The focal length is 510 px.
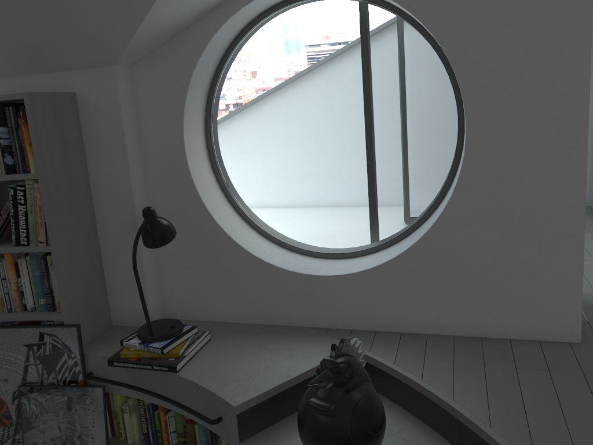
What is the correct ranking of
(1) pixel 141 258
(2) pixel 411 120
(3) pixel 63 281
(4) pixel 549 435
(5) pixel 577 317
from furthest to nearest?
1. (2) pixel 411 120
2. (1) pixel 141 258
3. (3) pixel 63 281
4. (5) pixel 577 317
5. (4) pixel 549 435

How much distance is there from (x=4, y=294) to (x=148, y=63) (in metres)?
1.48

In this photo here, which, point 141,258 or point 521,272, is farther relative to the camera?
point 141,258

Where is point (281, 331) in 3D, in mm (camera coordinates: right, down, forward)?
(-84, 678, 2805)

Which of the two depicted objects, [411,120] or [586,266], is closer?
[586,266]

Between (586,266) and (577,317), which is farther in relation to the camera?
(586,266)

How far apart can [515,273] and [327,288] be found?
94cm

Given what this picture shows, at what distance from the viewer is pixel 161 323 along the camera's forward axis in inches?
106

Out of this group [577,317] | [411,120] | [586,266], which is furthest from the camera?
[411,120]

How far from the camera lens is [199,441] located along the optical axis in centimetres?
247

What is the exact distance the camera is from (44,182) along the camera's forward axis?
2.56 metres

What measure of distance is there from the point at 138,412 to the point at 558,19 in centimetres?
276

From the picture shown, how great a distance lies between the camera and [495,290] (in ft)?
8.16

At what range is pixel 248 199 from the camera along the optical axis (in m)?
23.3

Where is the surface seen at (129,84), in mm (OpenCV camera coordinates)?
(-912, -667, 2802)

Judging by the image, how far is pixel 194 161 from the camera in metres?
2.91

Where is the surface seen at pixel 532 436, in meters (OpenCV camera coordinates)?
(0.83, 0.81, 1.81)

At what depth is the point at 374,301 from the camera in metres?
2.68

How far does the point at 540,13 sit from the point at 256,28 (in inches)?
733

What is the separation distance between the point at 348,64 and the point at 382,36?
17428 mm

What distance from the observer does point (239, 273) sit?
2.88 m

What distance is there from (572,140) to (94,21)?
2217mm

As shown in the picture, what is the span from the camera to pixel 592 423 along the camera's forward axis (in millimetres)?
1849
